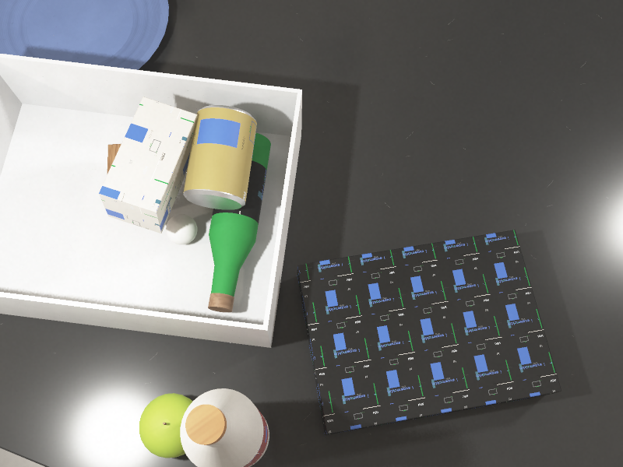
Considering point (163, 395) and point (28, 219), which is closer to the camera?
point (163, 395)

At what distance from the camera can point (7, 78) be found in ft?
2.81

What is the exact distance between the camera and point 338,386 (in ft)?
2.48

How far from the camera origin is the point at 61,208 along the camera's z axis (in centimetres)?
87.2

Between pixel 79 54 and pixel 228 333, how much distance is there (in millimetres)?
484

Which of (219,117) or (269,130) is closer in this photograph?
(219,117)

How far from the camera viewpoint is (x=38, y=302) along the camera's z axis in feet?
2.35

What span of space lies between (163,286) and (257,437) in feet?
0.98

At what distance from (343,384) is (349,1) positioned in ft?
1.89

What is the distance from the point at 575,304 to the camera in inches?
33.43

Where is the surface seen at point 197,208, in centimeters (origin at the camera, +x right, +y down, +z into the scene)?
(-15.2, -3.3, 87.7)

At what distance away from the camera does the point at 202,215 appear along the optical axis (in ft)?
2.87

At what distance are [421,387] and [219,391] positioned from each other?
25.9 cm

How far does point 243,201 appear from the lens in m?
0.77

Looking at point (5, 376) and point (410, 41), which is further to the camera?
point (410, 41)

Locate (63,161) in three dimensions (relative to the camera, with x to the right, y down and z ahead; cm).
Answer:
(-33.8, -9.8, 89.4)

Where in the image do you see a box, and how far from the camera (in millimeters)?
(149, 166), 745 millimeters

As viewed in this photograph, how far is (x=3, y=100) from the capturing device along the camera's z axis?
0.87m
